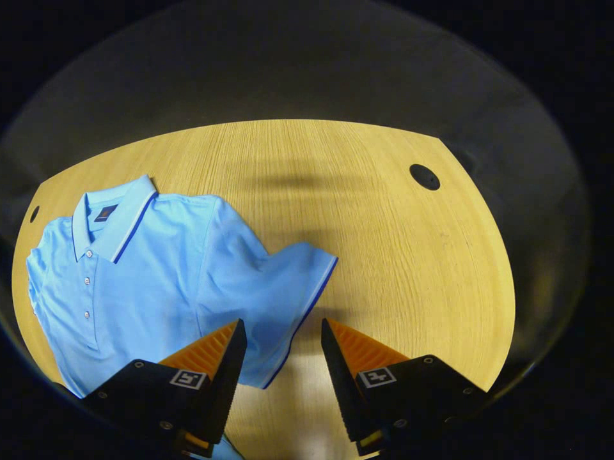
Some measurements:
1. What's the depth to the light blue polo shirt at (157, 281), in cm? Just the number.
13.9
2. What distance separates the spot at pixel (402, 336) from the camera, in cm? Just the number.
15.2
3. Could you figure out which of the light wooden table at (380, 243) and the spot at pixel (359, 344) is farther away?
light wooden table at (380, 243)
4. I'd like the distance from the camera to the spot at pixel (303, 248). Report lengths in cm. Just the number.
17.9
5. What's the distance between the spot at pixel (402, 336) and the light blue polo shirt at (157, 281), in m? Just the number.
0.232
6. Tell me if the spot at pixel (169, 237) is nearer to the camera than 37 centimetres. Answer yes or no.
Yes.
